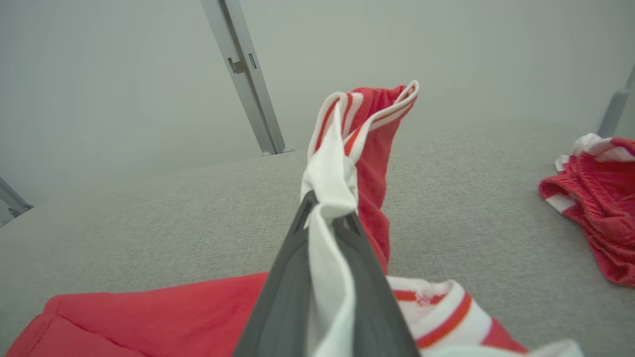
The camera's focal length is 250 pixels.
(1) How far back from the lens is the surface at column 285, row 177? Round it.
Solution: 34 centimeters
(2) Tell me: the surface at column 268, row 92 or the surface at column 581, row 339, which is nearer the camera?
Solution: the surface at column 581, row 339
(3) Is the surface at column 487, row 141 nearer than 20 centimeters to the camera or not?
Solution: no
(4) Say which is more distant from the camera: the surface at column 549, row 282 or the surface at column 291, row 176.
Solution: the surface at column 291, row 176
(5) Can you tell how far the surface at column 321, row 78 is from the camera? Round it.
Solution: 62 centimeters
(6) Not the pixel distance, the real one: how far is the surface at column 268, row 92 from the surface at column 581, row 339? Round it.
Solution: 67 centimeters
